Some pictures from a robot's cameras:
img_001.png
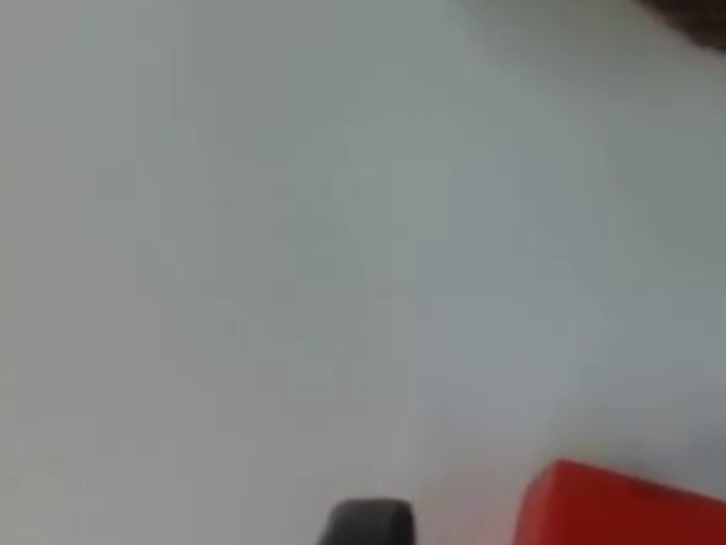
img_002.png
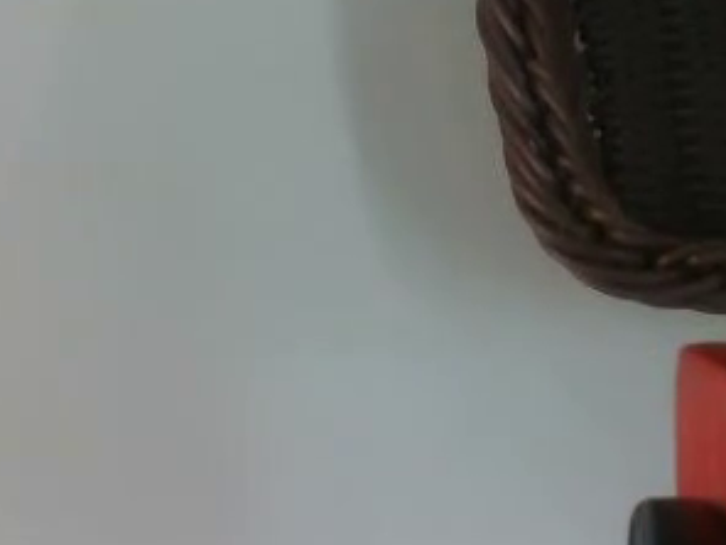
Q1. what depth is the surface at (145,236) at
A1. ~38.2cm

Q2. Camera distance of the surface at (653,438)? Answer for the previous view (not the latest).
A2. ~35.3cm

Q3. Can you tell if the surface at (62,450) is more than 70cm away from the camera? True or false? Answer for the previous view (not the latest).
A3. False

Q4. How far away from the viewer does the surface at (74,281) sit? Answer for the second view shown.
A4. ~37.6cm

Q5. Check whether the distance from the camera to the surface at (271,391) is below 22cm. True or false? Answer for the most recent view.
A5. False

